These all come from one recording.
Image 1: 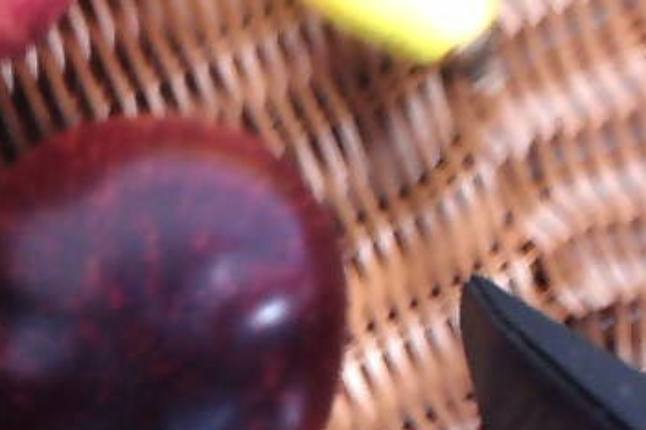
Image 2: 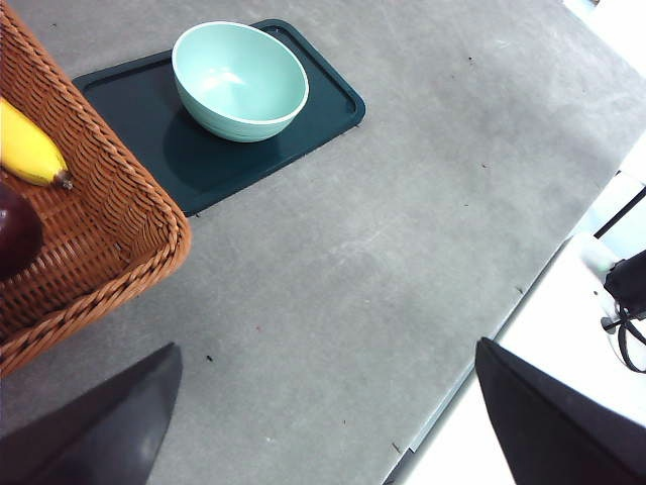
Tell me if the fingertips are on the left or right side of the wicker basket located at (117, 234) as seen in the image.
Right

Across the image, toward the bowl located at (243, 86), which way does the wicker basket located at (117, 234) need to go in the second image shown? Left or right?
Right

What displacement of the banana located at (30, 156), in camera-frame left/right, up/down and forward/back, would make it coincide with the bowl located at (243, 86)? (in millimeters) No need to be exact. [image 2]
Right: 116 mm, up: 100 mm, forward: 154 mm

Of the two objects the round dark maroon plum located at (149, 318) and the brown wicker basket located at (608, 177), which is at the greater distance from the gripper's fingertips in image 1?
The brown wicker basket

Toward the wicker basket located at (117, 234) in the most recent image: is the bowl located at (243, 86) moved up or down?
Down

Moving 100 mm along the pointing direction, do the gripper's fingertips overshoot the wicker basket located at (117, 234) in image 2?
No

